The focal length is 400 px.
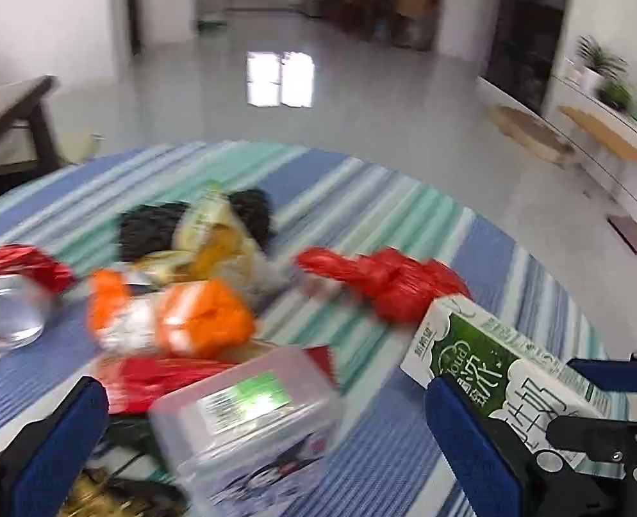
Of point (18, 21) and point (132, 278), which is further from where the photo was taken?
point (18, 21)

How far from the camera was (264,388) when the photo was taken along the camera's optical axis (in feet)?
0.391

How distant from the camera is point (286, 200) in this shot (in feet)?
1.175

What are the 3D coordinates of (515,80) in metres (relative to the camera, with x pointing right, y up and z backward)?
(1.435, 1.257, -2.337)

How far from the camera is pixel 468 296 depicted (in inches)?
9.95

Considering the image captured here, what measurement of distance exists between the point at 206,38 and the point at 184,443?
4.017 m

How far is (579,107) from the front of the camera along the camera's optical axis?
182.5cm

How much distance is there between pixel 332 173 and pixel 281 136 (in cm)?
124.9

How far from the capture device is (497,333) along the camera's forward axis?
17.9 centimetres

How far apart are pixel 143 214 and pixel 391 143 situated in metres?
1.528

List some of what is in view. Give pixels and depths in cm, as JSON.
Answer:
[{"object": "box", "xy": [245, 444], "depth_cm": 10.5}]

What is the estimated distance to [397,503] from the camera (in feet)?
0.547

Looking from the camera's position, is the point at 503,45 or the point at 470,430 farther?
the point at 503,45

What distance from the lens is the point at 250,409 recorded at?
0.112 metres

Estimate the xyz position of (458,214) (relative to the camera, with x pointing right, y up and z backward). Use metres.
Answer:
(0.140, 0.044, -0.372)

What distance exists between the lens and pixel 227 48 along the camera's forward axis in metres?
2.928

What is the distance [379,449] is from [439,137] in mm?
1822

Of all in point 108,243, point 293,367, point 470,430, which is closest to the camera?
point 470,430
